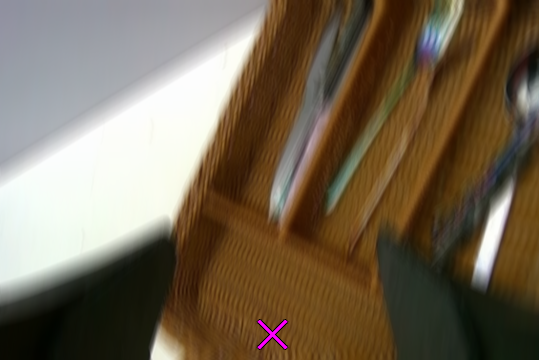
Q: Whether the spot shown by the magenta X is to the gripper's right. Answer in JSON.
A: {"result": false}
